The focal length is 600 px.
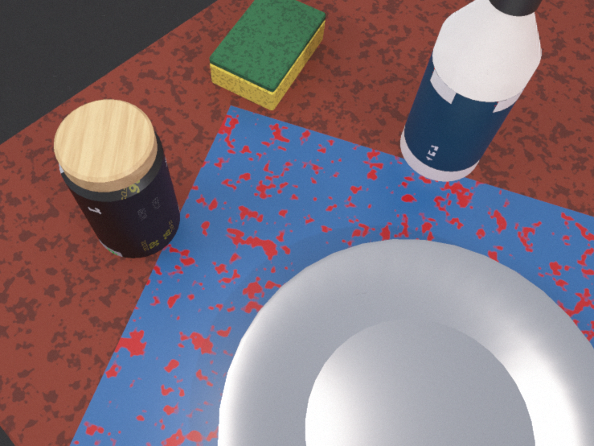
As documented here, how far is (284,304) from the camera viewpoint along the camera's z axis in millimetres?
400

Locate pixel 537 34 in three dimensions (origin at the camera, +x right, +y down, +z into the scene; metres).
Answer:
(0.142, -0.111, 0.358)

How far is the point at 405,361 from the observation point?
1.313ft

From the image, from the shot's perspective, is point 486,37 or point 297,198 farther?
point 297,198

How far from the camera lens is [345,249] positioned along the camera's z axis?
1.369 feet

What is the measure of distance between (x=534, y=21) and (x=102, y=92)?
325 mm

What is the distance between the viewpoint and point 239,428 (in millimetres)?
365

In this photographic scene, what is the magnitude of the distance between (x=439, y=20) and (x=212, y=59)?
212mm

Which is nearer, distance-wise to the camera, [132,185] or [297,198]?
[132,185]

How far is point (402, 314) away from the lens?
1.354ft

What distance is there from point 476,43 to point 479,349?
0.647 feet

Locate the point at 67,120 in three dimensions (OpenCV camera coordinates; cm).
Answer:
(-13.1, -5.8, 34.0)

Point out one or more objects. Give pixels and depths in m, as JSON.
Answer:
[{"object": "sponge", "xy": [268, 48], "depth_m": 0.475}, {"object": "bottle", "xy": [474, 77], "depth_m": 0.360}, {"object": "jar", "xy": [119, 176], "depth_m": 0.328}]

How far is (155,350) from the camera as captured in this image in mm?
398

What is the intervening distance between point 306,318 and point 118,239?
133mm

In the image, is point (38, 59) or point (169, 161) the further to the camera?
point (38, 59)

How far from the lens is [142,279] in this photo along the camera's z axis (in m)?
0.419

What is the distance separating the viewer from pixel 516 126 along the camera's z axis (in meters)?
0.492
